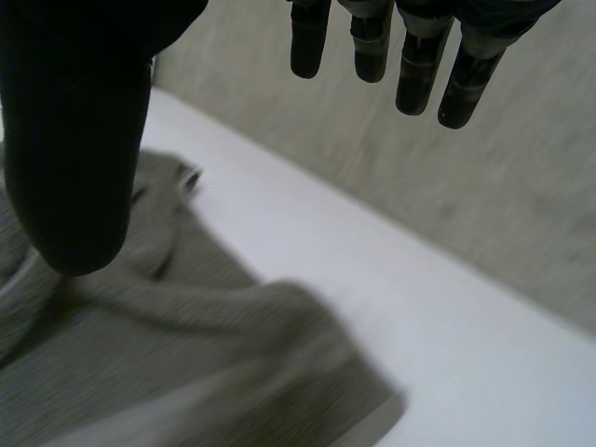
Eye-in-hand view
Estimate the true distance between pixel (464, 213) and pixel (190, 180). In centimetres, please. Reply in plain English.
In the real scene, pixel (464, 213) and pixel (190, 180) are separated by 47.0 cm, point to point.
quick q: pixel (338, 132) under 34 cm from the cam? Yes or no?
no
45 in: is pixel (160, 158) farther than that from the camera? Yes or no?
no
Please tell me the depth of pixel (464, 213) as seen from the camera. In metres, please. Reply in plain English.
The camera is separated from pixel (464, 213) by 0.645 m.
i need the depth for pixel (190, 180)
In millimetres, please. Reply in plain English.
The z-distance from the camera to pixel (190, 180) is 570 mm.
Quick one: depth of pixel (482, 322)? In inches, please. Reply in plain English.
Seen from the camera, pixel (482, 322) lies at a depth of 20.2 in.
